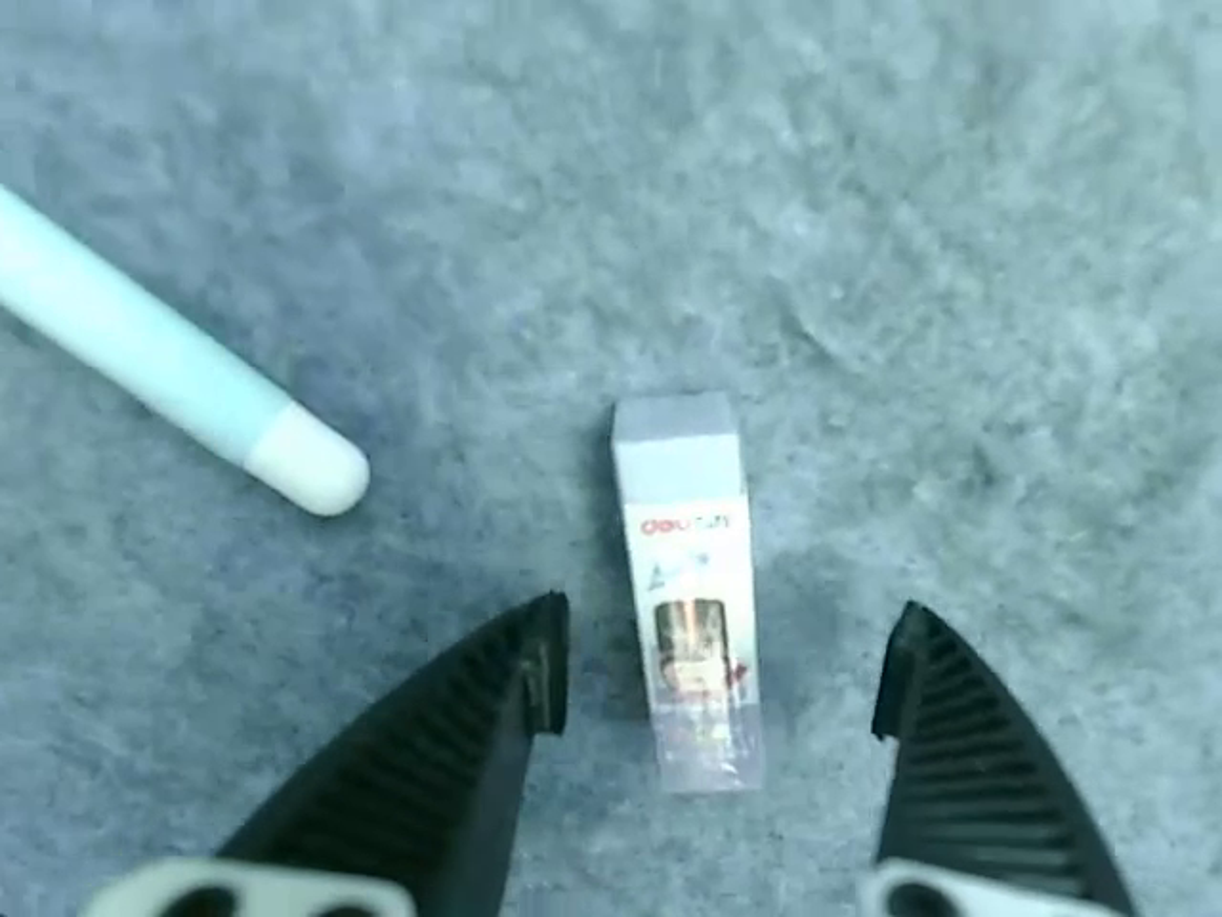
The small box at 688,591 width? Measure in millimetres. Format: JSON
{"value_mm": 17}

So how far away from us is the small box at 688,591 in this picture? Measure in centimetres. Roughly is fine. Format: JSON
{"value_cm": 12}

